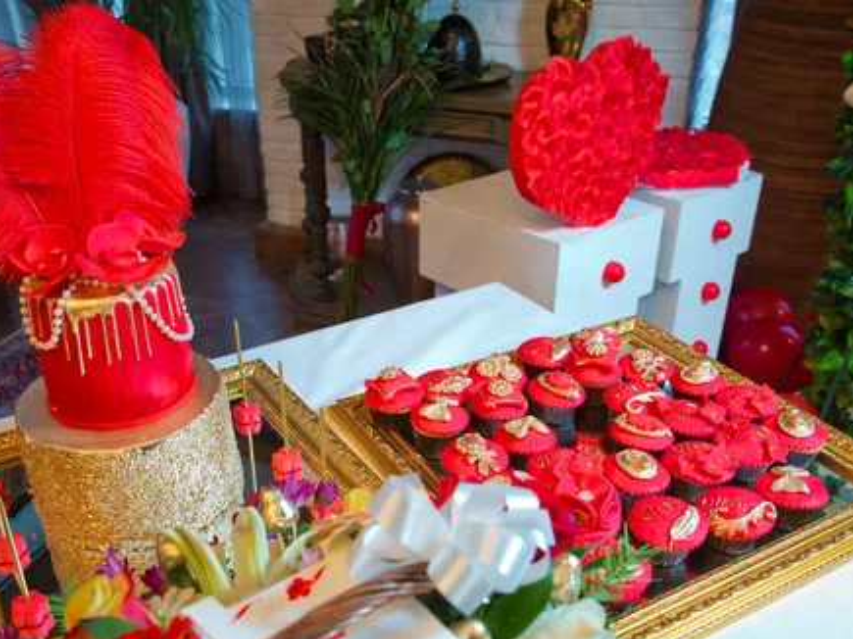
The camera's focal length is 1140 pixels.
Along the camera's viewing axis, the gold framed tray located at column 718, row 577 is 1.1 meters out.
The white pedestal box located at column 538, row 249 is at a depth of 1.7 meters.
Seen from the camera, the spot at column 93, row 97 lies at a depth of 1.0 meters.
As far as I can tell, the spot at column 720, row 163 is 1.9 meters from the camera.
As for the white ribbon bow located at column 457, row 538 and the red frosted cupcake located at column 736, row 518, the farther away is the red frosted cupcake.
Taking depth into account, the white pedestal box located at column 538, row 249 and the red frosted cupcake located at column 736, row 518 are 0.6 meters apart.
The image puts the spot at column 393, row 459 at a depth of 1.3 meters.
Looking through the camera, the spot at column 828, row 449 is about 1.3 meters away.
